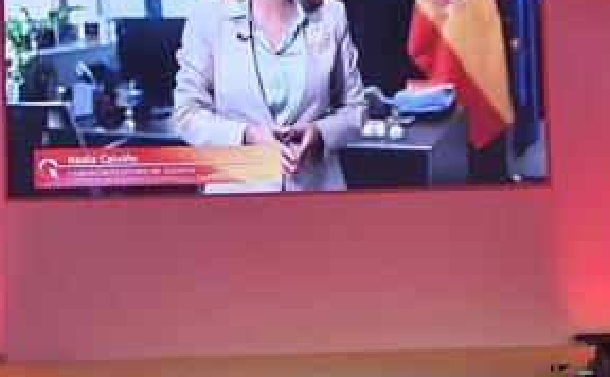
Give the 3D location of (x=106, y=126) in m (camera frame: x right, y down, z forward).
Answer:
(-1.15, -0.36, 8.65)

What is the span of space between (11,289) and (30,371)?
2.55 ft

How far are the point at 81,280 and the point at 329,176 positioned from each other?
62.0 inches

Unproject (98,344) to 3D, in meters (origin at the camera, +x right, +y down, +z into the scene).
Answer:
(-1.21, 0.91, 8.70)

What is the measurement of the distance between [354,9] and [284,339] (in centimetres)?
198

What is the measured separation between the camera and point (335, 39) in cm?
864

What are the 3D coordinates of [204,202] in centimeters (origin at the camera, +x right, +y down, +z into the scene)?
(-59, 8, 873)

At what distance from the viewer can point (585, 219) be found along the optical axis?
8767mm

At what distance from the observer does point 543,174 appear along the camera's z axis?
343 inches

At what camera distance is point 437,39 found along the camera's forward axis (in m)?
8.63

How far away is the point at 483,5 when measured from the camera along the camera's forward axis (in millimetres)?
8667

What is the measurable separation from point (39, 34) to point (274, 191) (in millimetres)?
1648

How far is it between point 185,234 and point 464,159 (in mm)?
1697

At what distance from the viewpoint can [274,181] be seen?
8653 mm

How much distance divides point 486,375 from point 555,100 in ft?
7.51

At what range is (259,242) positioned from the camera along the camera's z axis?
874cm

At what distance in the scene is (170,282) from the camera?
8730 millimetres

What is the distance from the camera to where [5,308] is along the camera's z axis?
8701 millimetres
